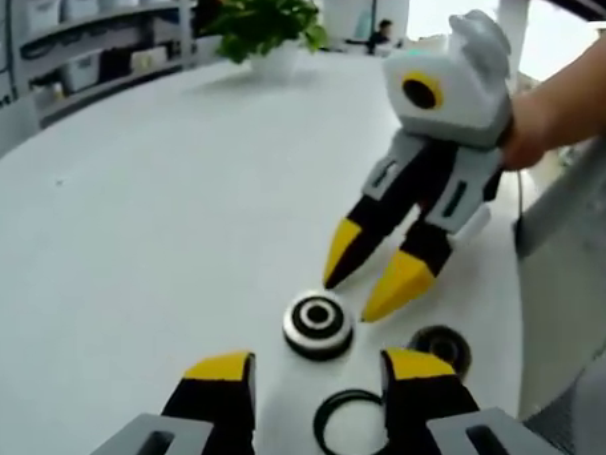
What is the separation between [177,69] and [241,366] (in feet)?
9.22

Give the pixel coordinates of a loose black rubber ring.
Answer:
(355, 429)

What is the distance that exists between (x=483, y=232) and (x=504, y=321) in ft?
0.36

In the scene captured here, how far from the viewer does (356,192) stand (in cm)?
29.7

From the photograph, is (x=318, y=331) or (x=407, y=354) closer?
(x=407, y=354)

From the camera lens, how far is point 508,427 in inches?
1.69

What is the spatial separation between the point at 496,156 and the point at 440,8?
5.11 meters

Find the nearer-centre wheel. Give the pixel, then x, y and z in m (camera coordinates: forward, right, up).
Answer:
(316, 323), at (0.155, 0.008, -0.055)

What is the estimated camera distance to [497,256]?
0.22 metres

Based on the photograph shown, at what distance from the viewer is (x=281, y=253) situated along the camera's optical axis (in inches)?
8.90

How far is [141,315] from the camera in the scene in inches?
6.79

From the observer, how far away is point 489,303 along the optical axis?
18.3 cm

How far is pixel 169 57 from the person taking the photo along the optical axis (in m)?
2.00

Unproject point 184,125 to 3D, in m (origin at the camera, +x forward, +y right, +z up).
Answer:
(0.460, -0.219, 0.184)

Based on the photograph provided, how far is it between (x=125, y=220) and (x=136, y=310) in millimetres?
121

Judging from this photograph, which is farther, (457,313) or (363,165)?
(363,165)

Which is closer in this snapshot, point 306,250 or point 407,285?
point 407,285

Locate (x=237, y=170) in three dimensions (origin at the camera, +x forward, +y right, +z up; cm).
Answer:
(32.8, -7.9, 6.7)

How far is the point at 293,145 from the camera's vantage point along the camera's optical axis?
38.5cm
